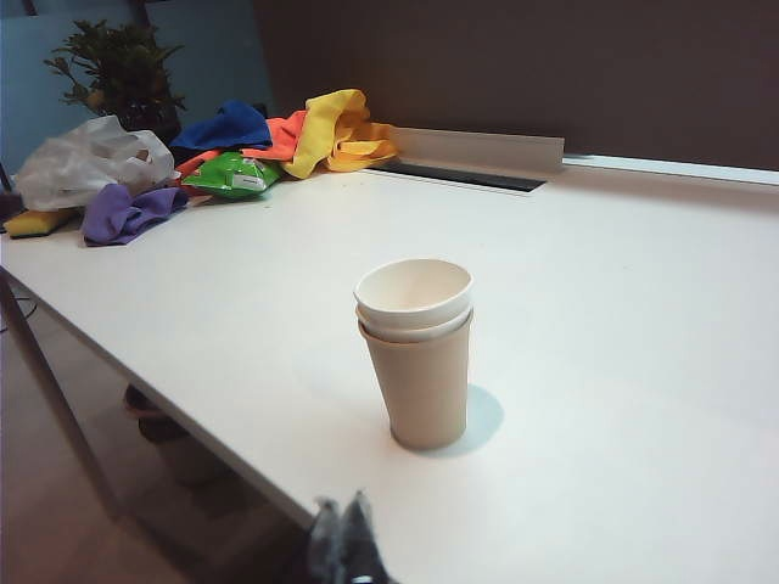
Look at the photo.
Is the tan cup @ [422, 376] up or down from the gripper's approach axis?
down
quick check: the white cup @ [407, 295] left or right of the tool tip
right
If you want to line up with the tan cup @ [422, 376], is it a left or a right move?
right
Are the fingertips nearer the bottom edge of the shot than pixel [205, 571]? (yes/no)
no
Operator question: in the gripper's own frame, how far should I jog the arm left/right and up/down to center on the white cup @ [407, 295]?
11 millimeters to the right / 122 millimeters down
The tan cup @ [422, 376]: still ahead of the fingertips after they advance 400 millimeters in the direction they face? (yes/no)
no
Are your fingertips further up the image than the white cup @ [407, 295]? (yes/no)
no
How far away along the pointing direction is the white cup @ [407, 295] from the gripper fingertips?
approx. 265 millimeters
